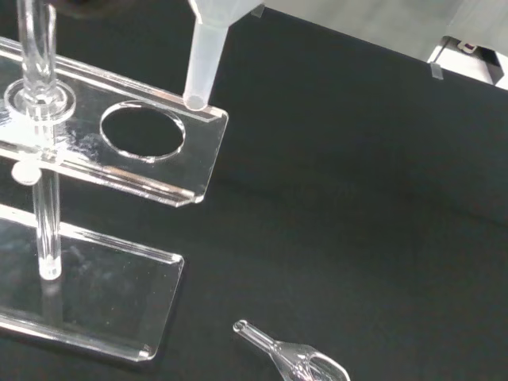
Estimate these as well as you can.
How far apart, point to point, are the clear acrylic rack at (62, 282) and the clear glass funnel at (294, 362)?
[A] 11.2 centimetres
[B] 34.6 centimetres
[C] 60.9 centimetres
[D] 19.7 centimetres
D
